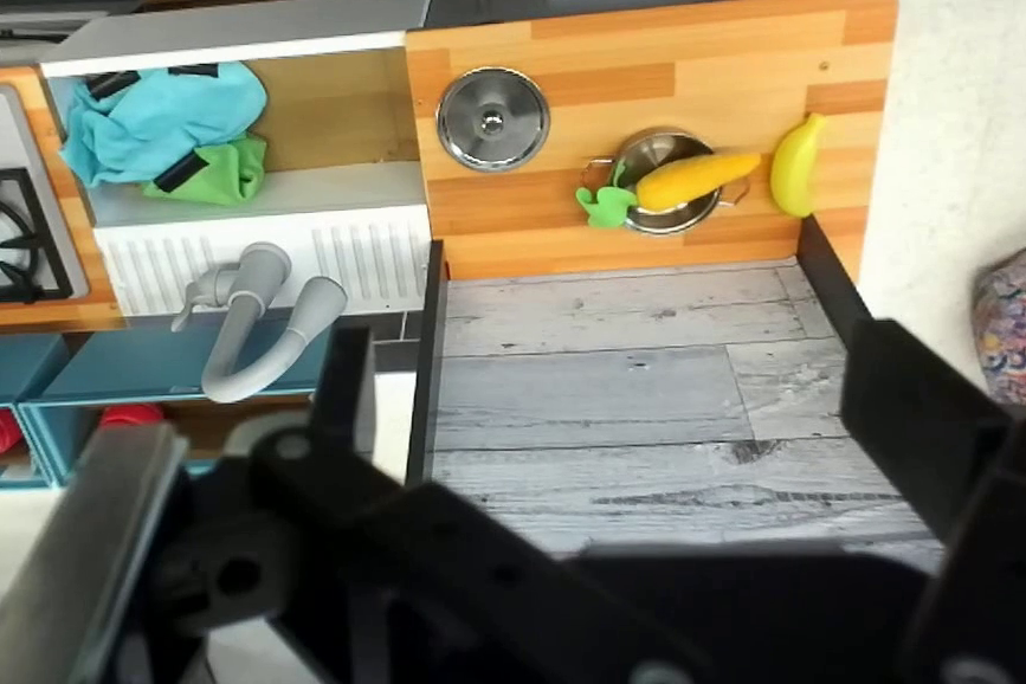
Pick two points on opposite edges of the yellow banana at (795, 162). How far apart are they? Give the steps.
Real size ≈ 7.8 cm
Endpoints: (789, 213), (800, 125)
Apparent size = √((800 − 789)² + (213 − 125)²) = 89 px
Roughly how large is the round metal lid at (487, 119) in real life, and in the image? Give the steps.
Real size ≈ 9.7 cm
Endpoints: (437, 119), (548, 119)
Apparent size = 548 − 437 = 111 px
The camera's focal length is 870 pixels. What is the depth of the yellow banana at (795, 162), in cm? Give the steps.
Distance from the camera = focal length × real size ÷ apparent size = 870 × 7.8 ÷ 89 = 76.2 cm
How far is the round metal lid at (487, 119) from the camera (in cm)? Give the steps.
Distance from the camera = focal length × real size ÷ apparent size = 870 × 9.7 ÷ 111 = 76.0 cm
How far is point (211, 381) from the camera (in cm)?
70.6
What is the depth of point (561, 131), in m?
0.761
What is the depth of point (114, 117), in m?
0.846
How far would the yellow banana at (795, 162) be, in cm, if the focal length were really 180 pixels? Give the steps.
Distance from the camera = focal length × real size ÷ apparent size = 180 × 7.8 ÷ 89 = 15.8 cm
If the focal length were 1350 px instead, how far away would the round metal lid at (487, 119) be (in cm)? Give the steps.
Distance from the camera = focal length × real size ÷ apparent size = 1350 × 9.7 ÷ 111 = 118.0 cm
